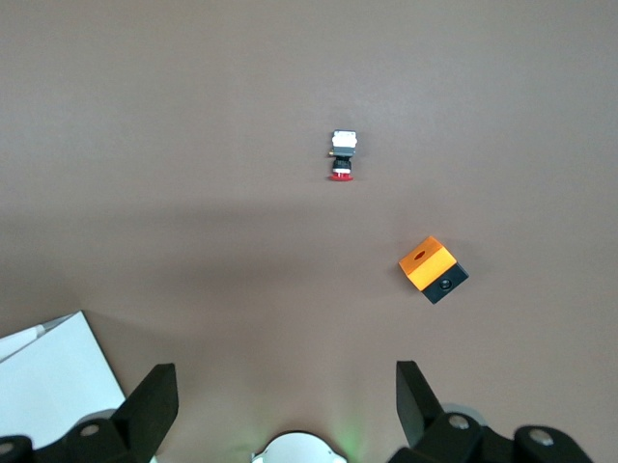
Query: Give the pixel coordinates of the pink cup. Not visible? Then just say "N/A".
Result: N/A
